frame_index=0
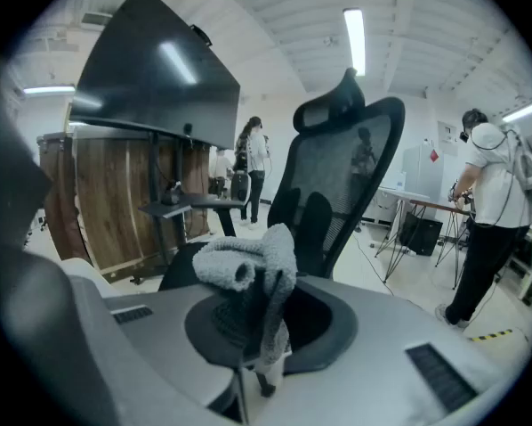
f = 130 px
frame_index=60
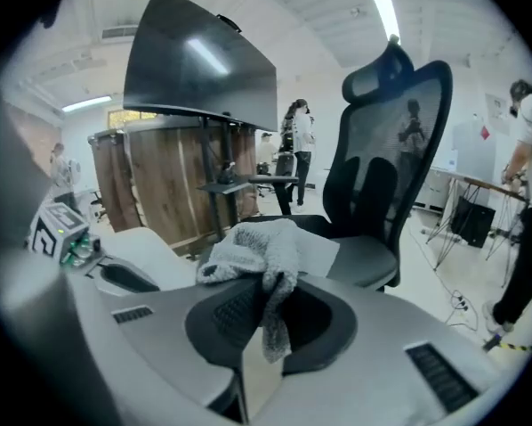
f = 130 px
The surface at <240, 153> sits 1.1 meters from the camera.
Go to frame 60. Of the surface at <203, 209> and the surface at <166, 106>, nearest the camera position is the surface at <166, 106>.
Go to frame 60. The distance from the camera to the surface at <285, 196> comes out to 0.7 meters.
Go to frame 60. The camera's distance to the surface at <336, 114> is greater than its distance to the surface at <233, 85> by 1.3 meters.
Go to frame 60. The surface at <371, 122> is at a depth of 0.3 meters.
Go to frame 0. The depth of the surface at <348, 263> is 1.2 meters.
